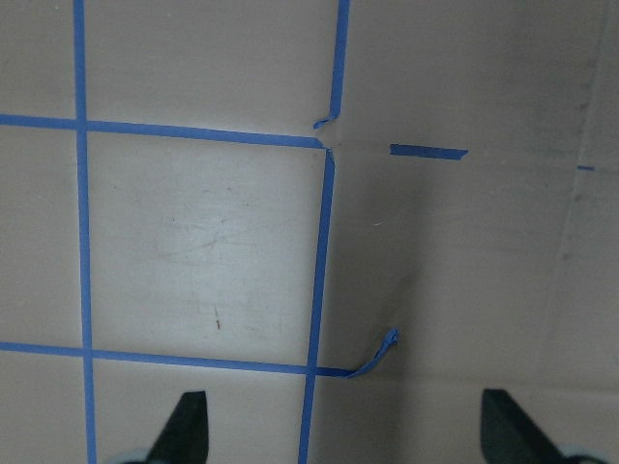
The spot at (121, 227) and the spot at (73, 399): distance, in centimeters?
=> 20.9
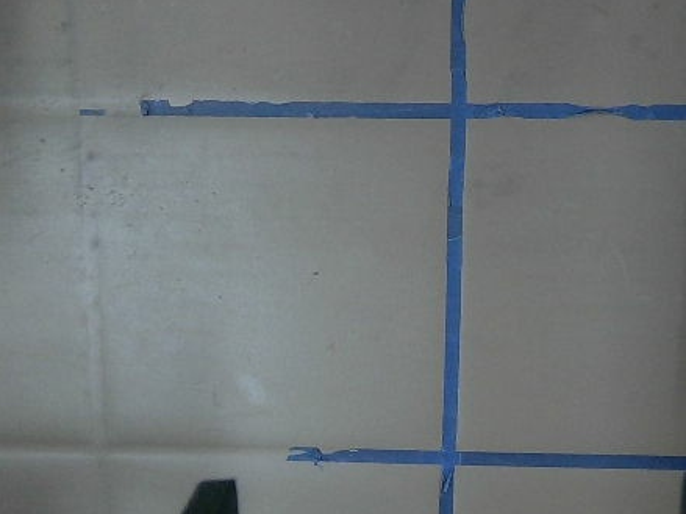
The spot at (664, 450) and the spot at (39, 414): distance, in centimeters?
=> 43.9
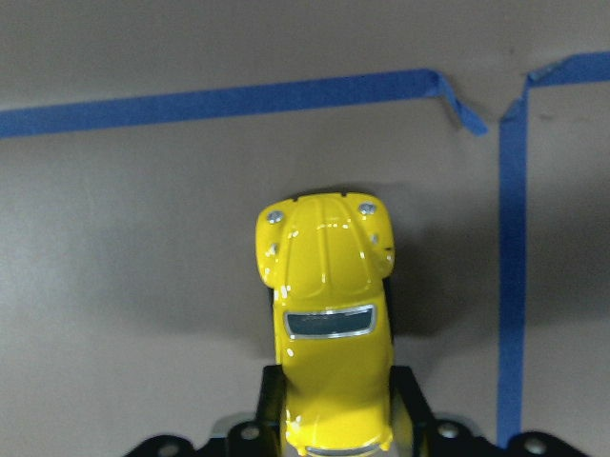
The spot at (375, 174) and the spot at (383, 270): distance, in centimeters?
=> 3.7
